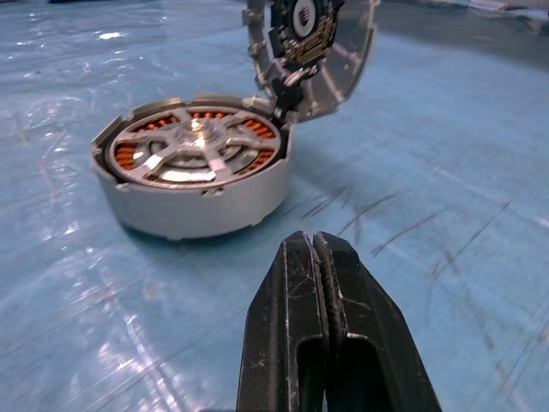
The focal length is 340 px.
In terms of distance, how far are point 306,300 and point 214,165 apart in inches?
3.40

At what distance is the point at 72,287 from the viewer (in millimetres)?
127

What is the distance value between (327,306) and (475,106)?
26.5 cm

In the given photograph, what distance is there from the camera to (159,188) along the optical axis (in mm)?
130

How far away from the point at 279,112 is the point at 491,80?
0.259 meters

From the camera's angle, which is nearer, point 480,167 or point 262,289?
point 262,289

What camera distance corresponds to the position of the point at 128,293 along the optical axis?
12.5 cm

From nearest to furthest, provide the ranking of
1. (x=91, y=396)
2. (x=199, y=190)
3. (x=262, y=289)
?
(x=262, y=289)
(x=91, y=396)
(x=199, y=190)

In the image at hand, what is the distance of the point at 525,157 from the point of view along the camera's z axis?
205 mm

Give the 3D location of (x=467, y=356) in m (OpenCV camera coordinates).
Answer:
(0.064, 0.048, 0.110)

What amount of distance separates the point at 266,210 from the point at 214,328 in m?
0.053

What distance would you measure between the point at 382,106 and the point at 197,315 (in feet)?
0.717

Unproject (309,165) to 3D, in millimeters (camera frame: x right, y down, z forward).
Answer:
(22, -25, 198)

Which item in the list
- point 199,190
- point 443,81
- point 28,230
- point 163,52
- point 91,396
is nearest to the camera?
point 91,396

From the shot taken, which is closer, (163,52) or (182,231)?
(182,231)

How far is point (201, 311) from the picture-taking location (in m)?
0.119

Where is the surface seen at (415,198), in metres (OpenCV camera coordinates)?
(0.074, -0.005, 0.174)

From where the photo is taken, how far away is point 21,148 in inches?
8.34

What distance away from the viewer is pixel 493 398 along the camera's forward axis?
0.327 feet

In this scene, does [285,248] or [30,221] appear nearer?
[285,248]

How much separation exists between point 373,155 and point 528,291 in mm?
106

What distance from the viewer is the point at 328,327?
63 mm

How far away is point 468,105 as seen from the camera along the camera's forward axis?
0.870ft
